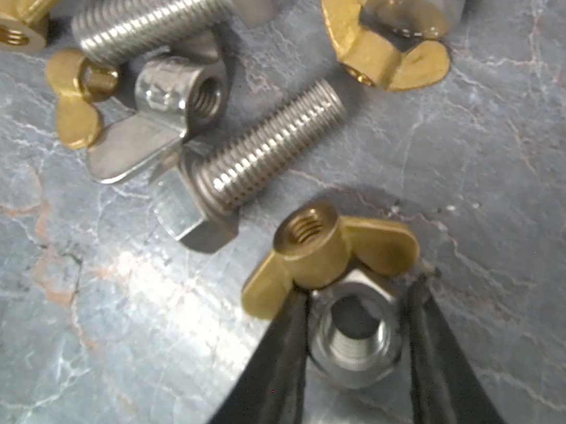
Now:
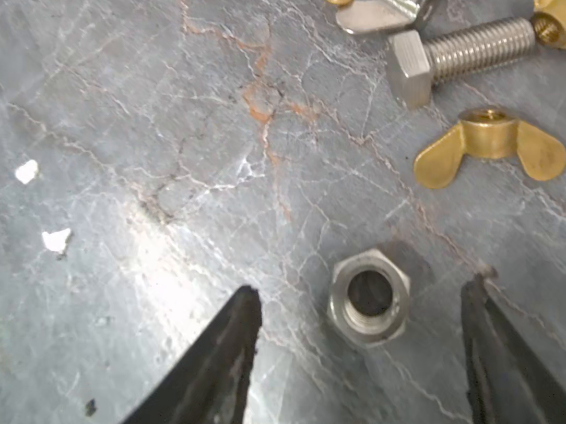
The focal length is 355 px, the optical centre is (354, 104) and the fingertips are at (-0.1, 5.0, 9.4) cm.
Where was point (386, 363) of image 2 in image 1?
out of view
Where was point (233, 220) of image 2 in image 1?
out of view
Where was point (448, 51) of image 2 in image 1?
[237, 160]
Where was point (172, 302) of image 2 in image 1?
out of view
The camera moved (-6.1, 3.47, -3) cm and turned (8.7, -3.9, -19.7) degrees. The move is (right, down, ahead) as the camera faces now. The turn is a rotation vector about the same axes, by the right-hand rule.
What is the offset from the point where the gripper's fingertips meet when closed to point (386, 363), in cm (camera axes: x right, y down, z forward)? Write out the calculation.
In image 1: out of view, so can't triangulate
Depth ≈ 11.1 cm
Right of the camera ≈ 1.0 cm
Down from the camera ≈ 7.6 cm
Offset = (right, down, depth) − fingertips = (1.0, 7.6, 11.1) − (-0.1, 5.0, 9.4) = (1.1, 2.6, 1.7) cm
Would the fingertips close on that exact spot? no
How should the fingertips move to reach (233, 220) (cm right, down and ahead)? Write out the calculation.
In image 1: out of view, so can't triangulate
Depth ≈ 12.7 cm
Right of the camera ≈ -4.4 cm
Down from the camera ≈ 3.9 cm
Offset = (right, down, depth) − fingertips = (-4.4, 3.9, 12.7) − (-0.1, 5.0, 9.4) = (-4.3, -1.1, 3.3) cm
Would the fingertips close on that exact spot? no
